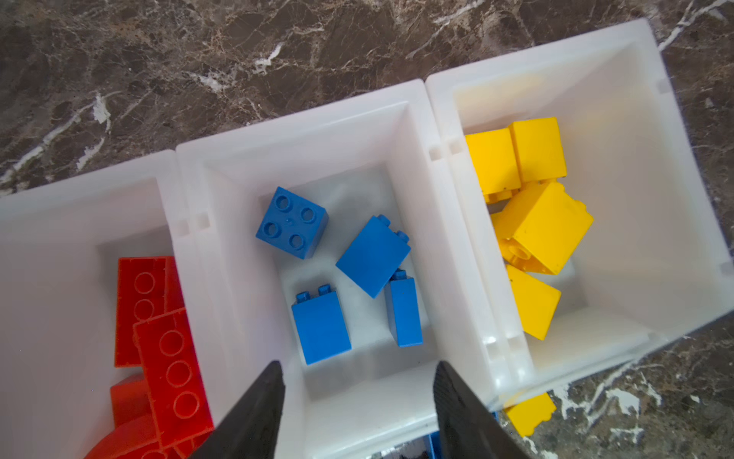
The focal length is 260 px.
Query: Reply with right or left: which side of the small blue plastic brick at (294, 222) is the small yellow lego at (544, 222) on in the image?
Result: right
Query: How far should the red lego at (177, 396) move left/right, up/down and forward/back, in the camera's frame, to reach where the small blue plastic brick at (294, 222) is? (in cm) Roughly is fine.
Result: 6 right / 9 up / 1 forward
